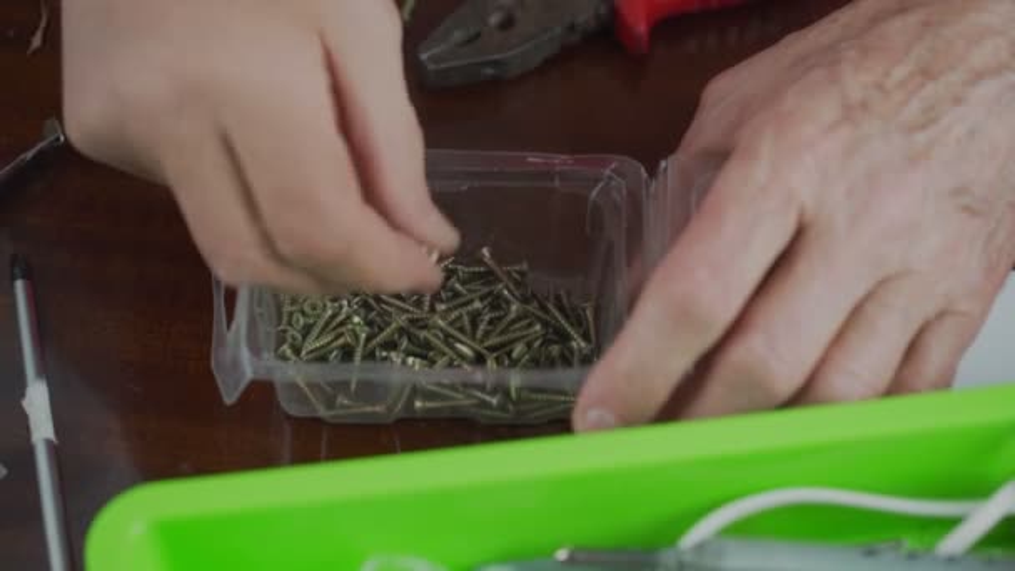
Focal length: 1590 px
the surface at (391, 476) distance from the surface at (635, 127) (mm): 205
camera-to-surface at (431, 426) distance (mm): 464
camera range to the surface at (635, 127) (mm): 524
